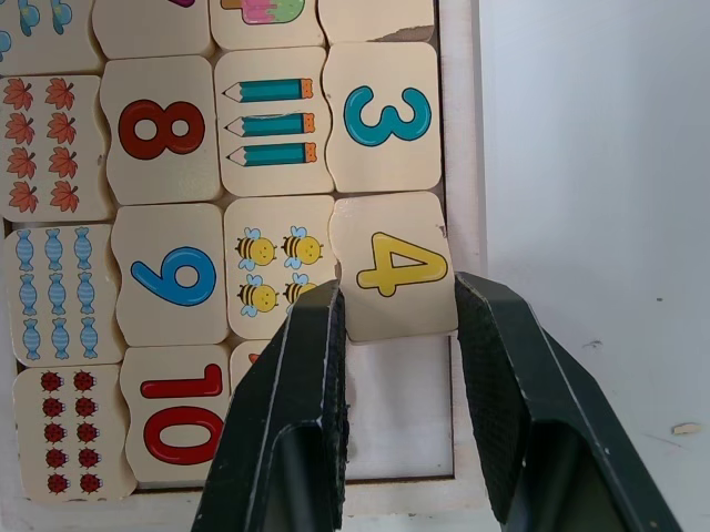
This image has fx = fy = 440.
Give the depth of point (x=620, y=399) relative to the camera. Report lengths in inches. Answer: 4.6 in
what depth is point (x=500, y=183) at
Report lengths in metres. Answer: 0.112 m
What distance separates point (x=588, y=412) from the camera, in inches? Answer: 2.4 in
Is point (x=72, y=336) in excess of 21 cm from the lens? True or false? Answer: false
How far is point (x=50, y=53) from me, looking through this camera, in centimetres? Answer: 10.7 cm
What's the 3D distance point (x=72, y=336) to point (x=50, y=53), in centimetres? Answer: 7.1 cm
